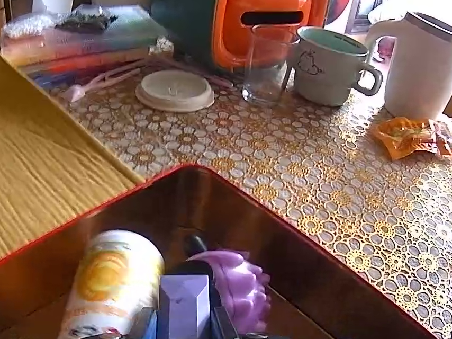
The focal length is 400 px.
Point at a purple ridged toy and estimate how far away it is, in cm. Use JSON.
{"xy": [242, 288], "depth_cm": 17.9}
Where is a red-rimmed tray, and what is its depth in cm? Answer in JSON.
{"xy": [38, 277], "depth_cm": 19.6}
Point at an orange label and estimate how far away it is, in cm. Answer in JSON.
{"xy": [115, 280], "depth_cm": 17.9}
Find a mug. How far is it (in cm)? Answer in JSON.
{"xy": [332, 63], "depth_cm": 38.1}
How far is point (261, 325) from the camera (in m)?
0.184
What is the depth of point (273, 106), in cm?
41.9
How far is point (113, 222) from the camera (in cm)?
21.0
